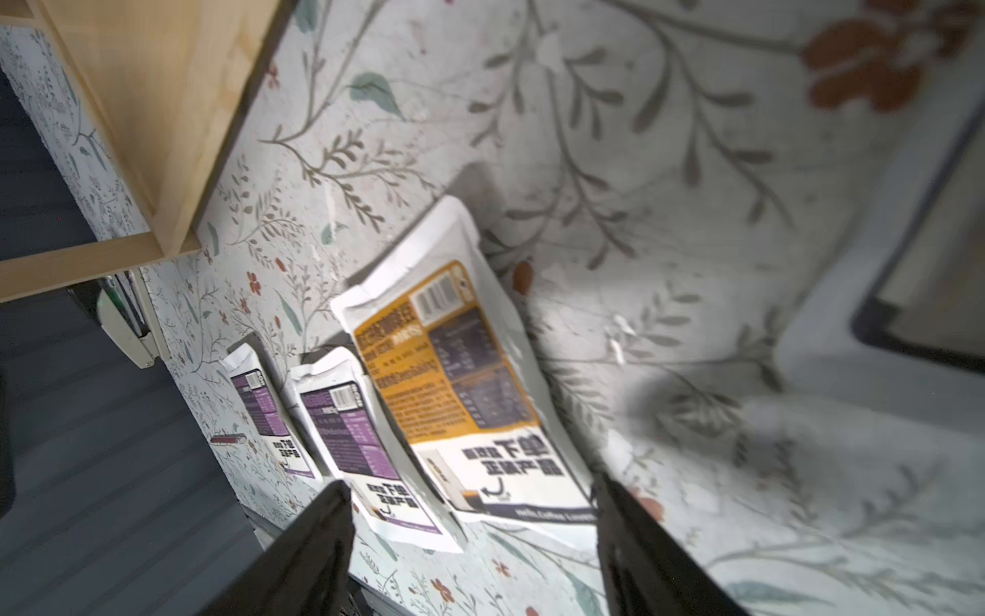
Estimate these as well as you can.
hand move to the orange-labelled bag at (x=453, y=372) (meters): 0.010 to the left, then 0.012 up, then 0.038 forward
